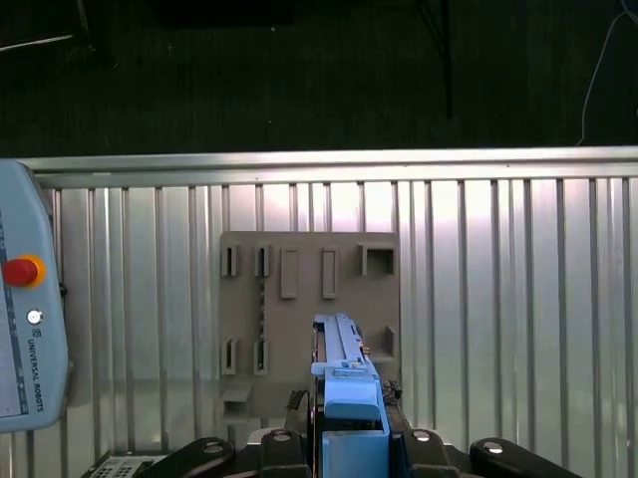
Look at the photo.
* **depth reading for the stand at <299, 310>:** 45.1 cm
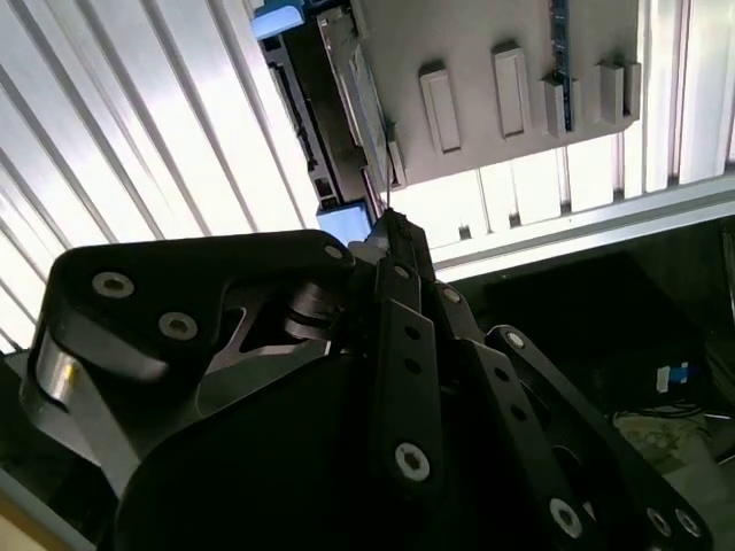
* **depth reading for the point at <569, 310>:** 119.3 cm
